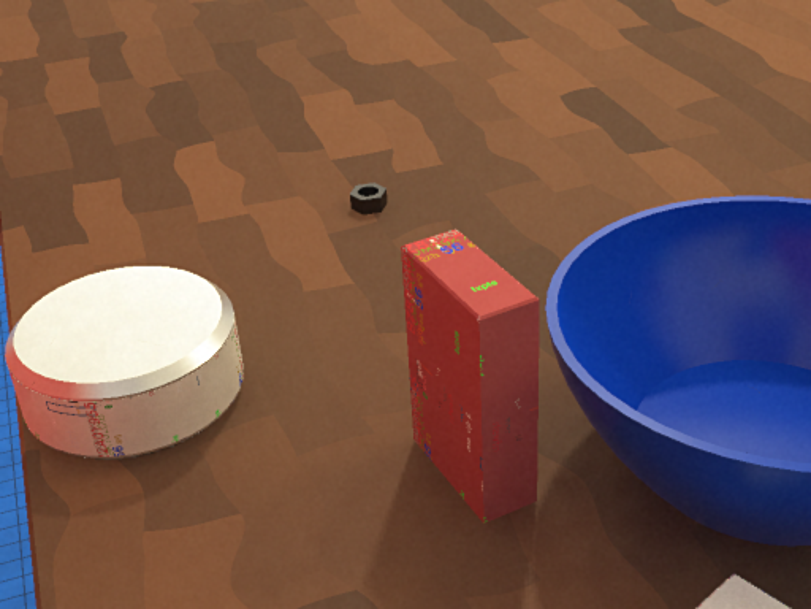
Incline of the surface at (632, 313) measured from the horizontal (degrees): 60
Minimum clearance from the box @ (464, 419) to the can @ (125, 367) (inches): 2.8
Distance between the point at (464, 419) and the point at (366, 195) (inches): 8.9
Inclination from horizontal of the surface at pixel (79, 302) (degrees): 0
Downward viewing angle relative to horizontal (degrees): 34
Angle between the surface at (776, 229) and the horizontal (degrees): 72
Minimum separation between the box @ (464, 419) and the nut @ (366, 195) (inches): 6.5
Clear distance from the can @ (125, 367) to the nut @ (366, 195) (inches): 4.6
